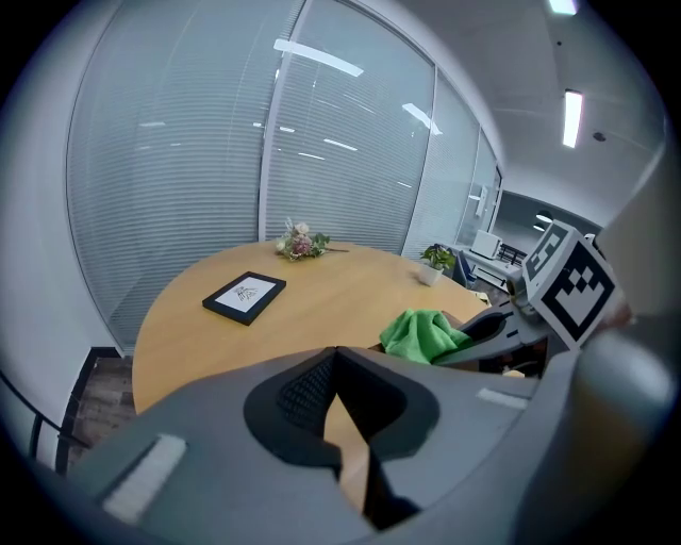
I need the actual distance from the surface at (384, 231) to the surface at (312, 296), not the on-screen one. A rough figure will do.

About 0.93 m

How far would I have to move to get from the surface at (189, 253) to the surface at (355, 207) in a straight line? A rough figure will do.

About 0.91 m

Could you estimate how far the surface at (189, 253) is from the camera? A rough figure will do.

About 0.58 m

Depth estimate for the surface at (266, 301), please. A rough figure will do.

About 0.30 m

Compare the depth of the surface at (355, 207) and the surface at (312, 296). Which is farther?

The surface at (355, 207)

